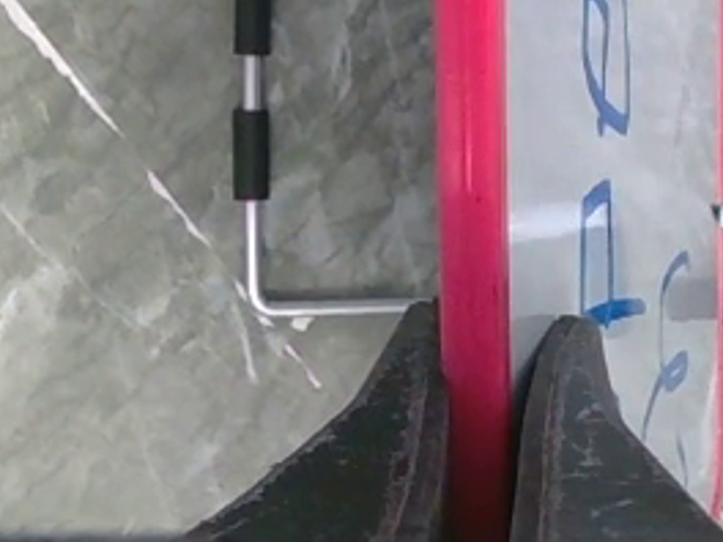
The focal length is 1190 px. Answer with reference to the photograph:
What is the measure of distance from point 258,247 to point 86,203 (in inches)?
1.90

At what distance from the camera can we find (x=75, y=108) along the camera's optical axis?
0.336 m

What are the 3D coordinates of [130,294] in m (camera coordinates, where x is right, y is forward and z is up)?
(-0.063, 0.346, -0.006)

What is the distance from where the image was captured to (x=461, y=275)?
11.6cm

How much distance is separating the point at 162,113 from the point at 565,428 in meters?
0.259

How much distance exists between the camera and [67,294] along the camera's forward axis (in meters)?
0.342

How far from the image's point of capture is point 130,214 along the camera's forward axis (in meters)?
0.343

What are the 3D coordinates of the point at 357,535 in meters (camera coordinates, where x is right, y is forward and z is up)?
(0.000, 0.080, -0.017)

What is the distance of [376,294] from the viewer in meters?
0.364

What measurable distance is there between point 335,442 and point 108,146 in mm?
253

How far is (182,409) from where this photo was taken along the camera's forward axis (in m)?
0.354

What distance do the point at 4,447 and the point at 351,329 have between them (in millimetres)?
100

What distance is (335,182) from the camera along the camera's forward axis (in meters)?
0.356

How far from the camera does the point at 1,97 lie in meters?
0.331

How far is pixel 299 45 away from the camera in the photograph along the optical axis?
34.8 centimetres

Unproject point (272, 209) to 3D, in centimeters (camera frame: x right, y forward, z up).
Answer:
(-2.4, 35.3, 1.8)
